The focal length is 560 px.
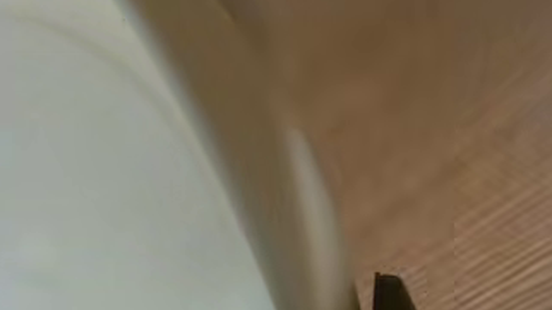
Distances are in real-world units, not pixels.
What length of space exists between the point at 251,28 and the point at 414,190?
0.10 m

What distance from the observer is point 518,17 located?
20.4 centimetres

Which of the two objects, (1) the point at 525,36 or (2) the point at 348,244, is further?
(2) the point at 348,244

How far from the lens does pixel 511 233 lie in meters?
0.21

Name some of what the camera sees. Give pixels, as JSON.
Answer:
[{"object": "pale beige round plate", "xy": [4, 177]}]

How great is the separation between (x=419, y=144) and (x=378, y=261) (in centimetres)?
5.2

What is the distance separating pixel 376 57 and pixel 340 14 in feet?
0.08

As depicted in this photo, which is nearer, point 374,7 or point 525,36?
point 525,36

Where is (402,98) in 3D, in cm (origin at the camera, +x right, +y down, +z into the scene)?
(5.2, -2.3, 22.5)

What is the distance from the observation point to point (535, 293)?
0.680 ft

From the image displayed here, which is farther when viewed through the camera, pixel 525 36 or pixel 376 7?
pixel 376 7

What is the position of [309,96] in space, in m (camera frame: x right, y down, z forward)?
(0.015, -0.026, 0.243)

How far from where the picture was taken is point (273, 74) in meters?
0.25

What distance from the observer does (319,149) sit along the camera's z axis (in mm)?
242

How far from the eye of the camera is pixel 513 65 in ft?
0.68

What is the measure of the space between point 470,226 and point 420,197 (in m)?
0.02

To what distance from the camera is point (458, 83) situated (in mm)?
215

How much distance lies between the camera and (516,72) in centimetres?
20.5
